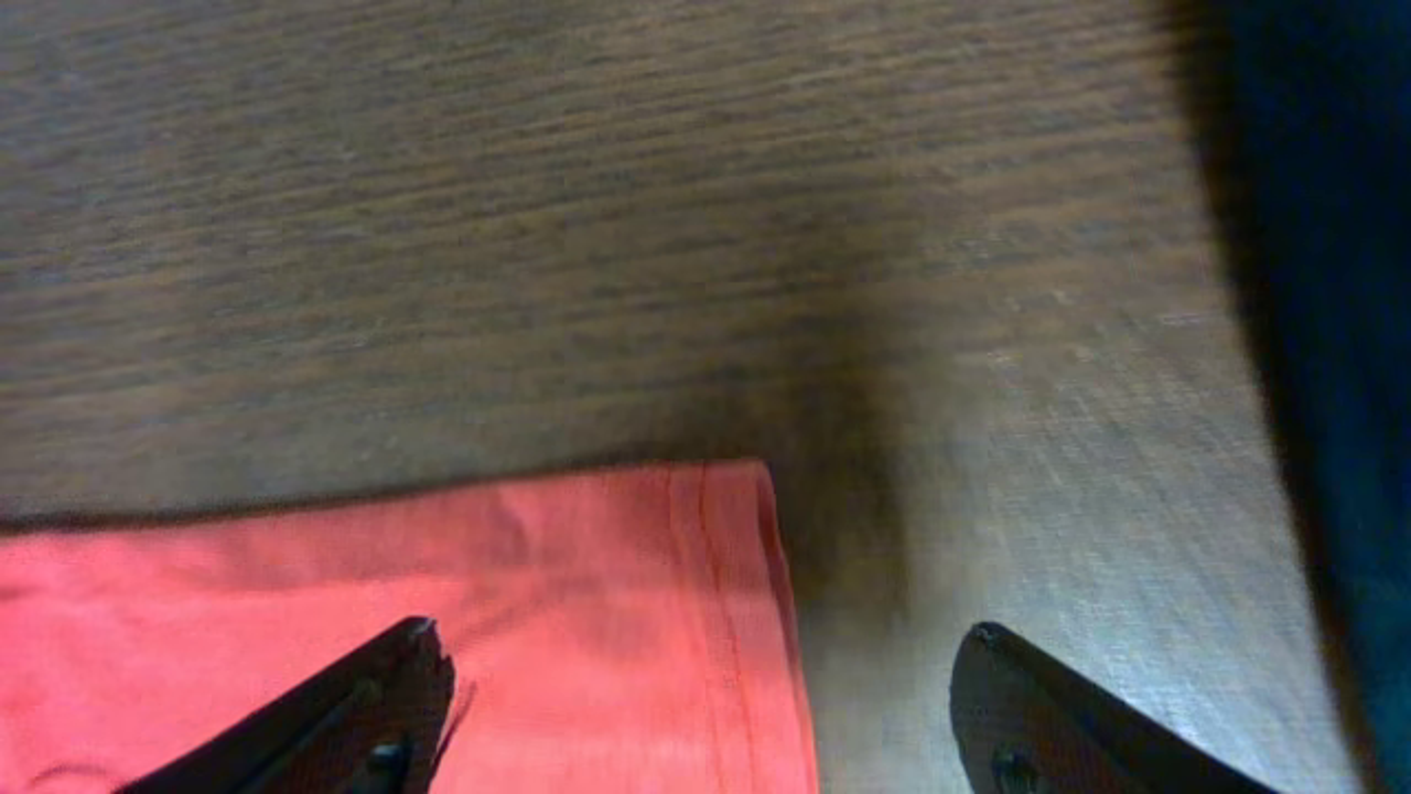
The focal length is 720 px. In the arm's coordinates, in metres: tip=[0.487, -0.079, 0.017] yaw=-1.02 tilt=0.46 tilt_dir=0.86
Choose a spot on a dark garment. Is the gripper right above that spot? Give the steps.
Dark garment: pixel (1319, 58)
Where the gripper would land: (720, 606)
Offset right in the image ≈ 0.084 m
Offset up in the image ≈ 0.082 m
Image right, in the arm's axes = (cos(yaw), sin(yaw)) = (cos(-1.02), sin(-1.02)) = (0.523, -0.852)
Image up, in the arm's axes = (-sin(yaw), cos(yaw)) = (0.852, 0.523)
Move = offset right · image right + offset up · image up = 0.084 · (0.523, -0.852) + 0.082 · (0.852, 0.523) = (0.114, -0.029) m
New position = tip + move = (0.487, -0.079) + (0.114, -0.029) = (0.601, -0.108) m
Length of the move = √(0.114² + (-0.029)²) = 0.118 m
Lined up (within 0.02 m)? 0.118 ≥ 0.02, so no
